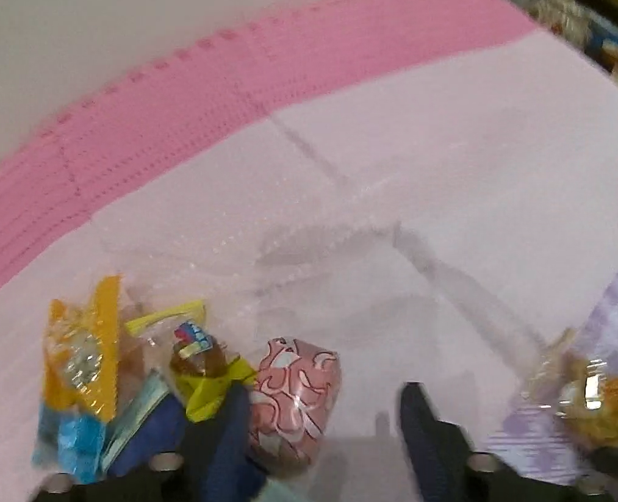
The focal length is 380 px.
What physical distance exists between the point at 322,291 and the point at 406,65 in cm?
24.4

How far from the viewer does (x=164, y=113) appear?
0.28 metres

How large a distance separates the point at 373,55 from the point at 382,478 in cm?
33.9

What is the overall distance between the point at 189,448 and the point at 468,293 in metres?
0.17

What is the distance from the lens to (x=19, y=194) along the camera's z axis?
0.24 m

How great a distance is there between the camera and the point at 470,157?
0.26 meters

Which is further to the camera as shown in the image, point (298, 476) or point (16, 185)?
point (16, 185)

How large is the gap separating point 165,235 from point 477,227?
0.19m

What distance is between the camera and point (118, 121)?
0.902 feet

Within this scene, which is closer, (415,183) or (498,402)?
(498,402)

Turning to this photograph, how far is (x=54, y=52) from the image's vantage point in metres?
0.23

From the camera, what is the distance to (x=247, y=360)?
0.18 metres

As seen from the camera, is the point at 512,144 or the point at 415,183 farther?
the point at 512,144

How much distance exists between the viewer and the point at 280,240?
0.701ft

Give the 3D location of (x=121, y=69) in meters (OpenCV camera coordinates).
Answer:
(-0.175, -0.175, 0.294)

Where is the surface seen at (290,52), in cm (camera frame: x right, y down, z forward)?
(-1.8, -18.7, 31.9)

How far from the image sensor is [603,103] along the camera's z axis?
33.1cm
